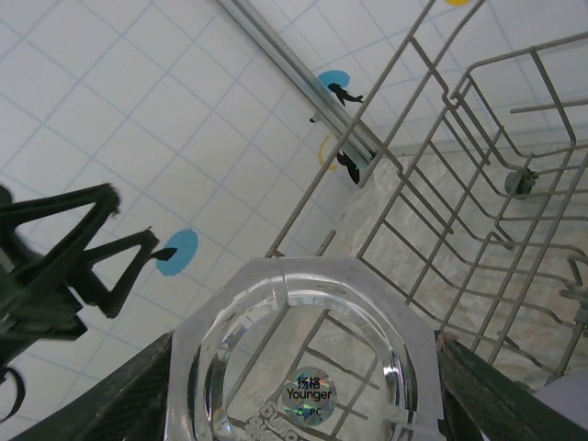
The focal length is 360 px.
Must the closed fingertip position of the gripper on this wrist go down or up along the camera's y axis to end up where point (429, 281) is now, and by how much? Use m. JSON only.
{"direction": "down", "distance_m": 0.040}

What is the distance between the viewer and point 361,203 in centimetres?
64.2

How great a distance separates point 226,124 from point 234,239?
0.646 ft

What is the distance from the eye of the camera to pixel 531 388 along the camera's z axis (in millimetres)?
302

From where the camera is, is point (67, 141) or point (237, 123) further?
point (237, 123)

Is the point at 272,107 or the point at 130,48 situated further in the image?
the point at 272,107

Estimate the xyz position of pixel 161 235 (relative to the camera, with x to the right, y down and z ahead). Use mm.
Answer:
(-216, 23, 568)

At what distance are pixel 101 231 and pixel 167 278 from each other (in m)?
0.123

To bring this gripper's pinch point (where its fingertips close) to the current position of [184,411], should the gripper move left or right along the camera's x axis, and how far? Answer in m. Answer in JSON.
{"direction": "left", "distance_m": 0.028}

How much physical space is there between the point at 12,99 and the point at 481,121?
0.642 meters

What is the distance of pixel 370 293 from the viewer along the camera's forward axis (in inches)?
3.86

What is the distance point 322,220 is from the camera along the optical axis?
0.726 meters

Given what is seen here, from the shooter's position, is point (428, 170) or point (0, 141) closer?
point (0, 141)

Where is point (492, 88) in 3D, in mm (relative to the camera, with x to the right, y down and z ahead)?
(257, -174, 468)

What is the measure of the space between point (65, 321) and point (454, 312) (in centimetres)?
36.7

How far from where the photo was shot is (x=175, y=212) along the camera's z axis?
0.576 meters

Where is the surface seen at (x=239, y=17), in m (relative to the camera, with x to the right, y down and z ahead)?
(-0.093, -0.326, 0.573)

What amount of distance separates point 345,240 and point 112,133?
0.397 meters

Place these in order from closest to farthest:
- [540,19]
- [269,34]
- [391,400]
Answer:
[391,400] → [540,19] → [269,34]

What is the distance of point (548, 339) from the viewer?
12.38 inches

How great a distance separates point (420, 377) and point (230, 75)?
0.604 metres

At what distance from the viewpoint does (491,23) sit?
0.396 m

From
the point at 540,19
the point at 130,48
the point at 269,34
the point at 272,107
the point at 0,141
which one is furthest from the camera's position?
the point at 272,107

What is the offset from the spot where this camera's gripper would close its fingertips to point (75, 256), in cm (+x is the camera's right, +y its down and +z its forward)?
(-13.6, -1.3, 12.1)

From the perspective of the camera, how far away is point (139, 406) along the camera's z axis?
70 millimetres

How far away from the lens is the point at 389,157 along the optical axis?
29.5 centimetres

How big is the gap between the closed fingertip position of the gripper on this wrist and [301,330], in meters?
0.480
